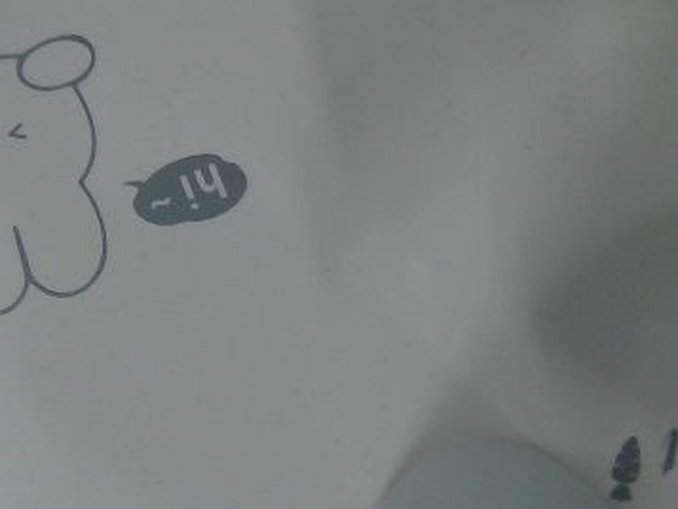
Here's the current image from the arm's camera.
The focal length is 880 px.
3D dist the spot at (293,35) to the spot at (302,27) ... 0.3 centimetres
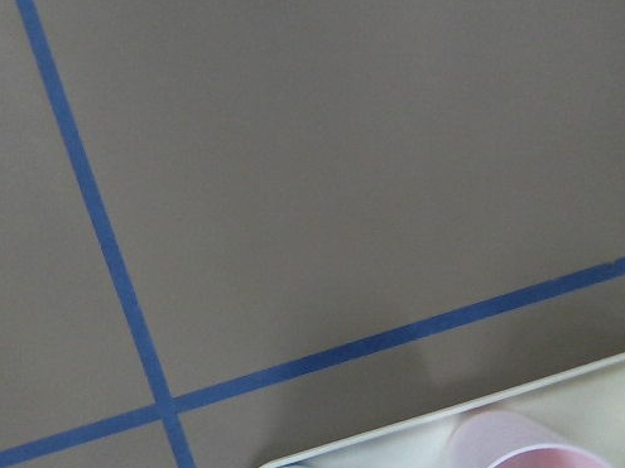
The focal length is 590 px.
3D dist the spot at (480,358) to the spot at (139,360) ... 19.6 centimetres
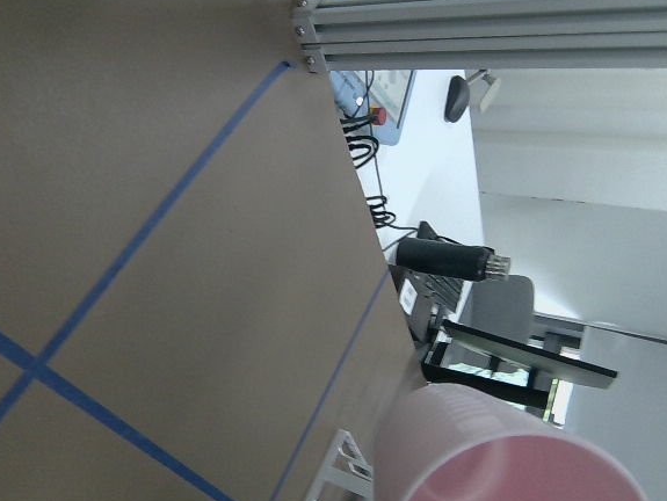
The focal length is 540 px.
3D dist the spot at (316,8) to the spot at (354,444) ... 60.5 centimetres
